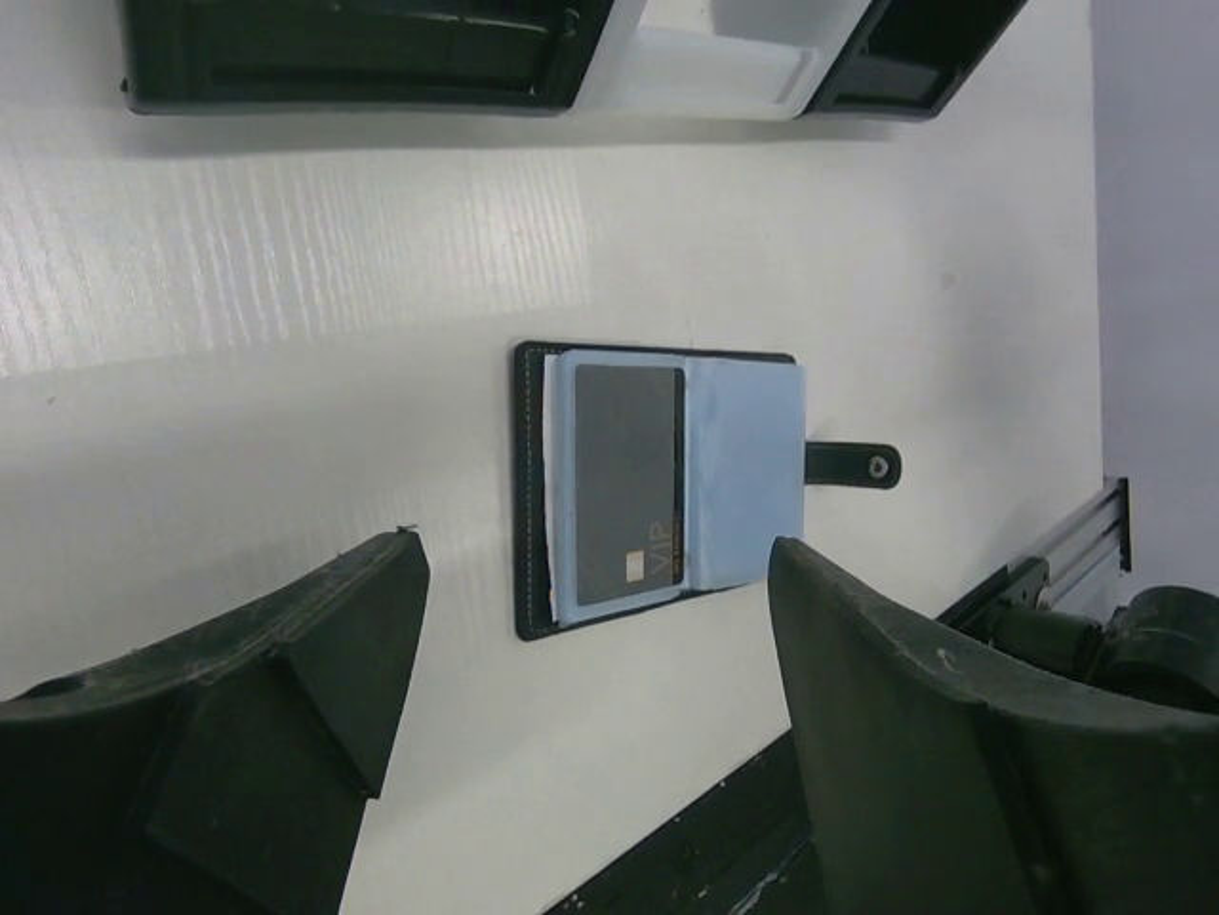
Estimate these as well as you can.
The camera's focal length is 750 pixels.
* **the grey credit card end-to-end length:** 0.085 m.
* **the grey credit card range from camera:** 0.277 m.
